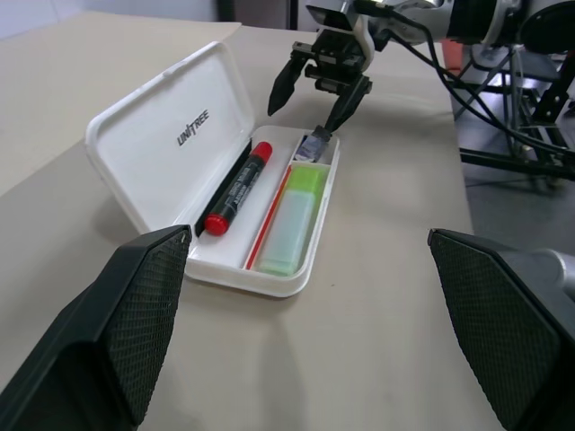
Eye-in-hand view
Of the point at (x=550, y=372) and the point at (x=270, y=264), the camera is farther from the point at (x=270, y=264).
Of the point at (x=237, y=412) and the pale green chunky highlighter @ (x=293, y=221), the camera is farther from the pale green chunky highlighter @ (x=293, y=221).
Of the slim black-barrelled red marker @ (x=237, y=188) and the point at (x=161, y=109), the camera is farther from the slim black-barrelled red marker @ (x=237, y=188).
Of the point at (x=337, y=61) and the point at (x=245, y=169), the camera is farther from the point at (x=337, y=61).
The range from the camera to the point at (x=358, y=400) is 17.9 cm.
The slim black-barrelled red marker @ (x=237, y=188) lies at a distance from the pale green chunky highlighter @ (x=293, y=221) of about 5.8 cm.
